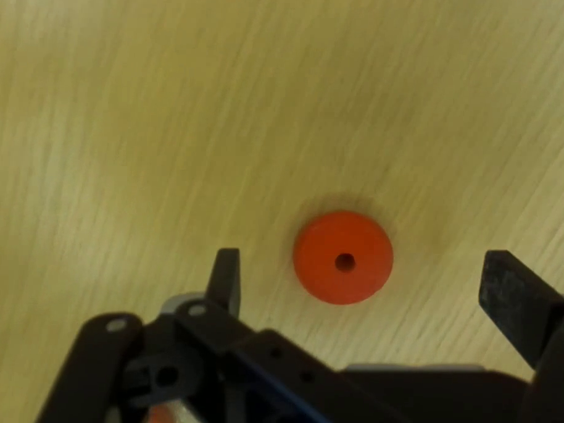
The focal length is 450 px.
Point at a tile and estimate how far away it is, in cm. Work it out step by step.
Location: (342, 231)
Edge pixels: (292, 257), (393, 257)
Size in the image = 393 - 292 = 101 px
Actual size ≈ 3.7 cm
Distance from the camera = focal length × actual size / size in the image = 450 × 3.7 / 101 = 16.5 cm
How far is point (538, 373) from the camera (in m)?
0.086
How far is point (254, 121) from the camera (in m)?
0.164
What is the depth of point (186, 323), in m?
0.109
